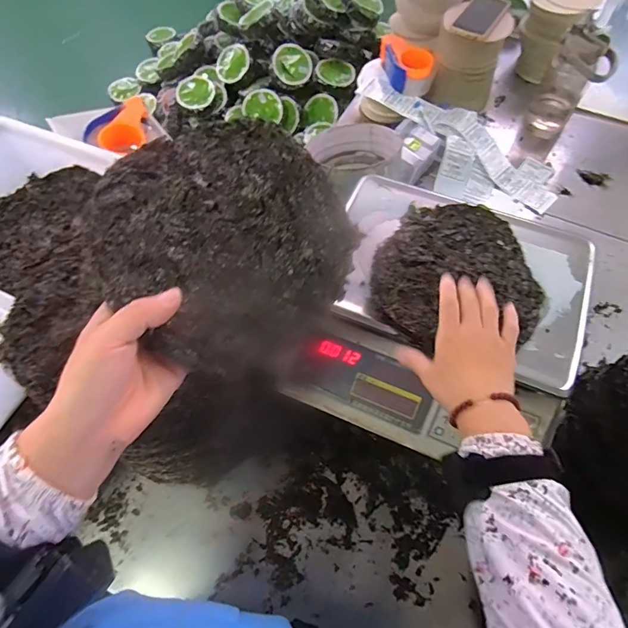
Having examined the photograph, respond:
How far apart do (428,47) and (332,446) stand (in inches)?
38.32

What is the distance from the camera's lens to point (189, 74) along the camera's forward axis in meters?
1.939

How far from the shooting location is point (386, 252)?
51.9cm

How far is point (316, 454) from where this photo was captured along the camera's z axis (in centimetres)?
71.2

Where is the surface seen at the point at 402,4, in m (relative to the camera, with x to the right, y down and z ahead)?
(0.226, -0.789, 1.080)

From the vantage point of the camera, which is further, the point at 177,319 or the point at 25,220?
the point at 25,220

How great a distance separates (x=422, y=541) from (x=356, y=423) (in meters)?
0.263

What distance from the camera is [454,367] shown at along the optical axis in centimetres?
40.7

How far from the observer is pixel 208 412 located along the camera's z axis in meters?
0.463

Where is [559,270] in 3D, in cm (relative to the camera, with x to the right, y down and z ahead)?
(31.3, -5.6, 53.9)

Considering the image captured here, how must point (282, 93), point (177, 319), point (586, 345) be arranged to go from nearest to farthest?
point (177, 319)
point (586, 345)
point (282, 93)

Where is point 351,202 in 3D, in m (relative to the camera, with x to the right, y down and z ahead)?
(0.055, -0.161, 0.612)

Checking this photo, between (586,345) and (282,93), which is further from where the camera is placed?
(282,93)

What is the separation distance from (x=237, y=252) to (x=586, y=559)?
320 millimetres

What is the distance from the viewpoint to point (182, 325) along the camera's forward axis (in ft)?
0.985

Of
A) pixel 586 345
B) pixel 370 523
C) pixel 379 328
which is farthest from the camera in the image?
pixel 586 345

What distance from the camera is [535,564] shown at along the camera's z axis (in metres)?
0.274

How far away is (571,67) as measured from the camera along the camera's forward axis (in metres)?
1.030

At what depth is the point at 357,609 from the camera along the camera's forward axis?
2.039 feet

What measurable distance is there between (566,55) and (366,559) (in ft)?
3.712

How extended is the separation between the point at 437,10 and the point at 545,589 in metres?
1.173

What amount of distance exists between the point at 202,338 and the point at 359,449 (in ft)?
1.594

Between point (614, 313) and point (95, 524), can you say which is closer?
point (95, 524)
